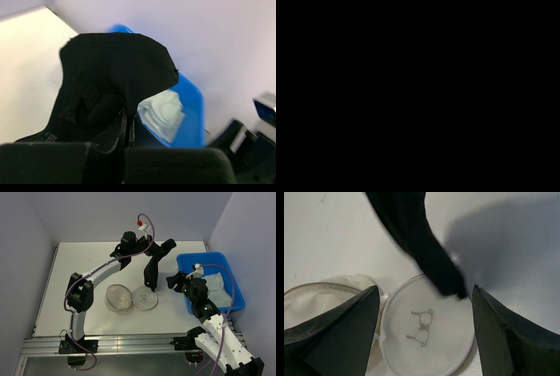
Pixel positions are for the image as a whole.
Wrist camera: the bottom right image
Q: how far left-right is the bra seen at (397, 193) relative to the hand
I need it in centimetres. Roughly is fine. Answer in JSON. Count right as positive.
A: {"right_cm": -3}
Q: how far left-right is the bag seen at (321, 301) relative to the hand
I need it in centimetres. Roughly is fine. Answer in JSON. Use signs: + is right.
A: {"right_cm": -18}
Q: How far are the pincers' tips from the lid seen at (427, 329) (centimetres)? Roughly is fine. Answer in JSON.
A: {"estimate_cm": 25}
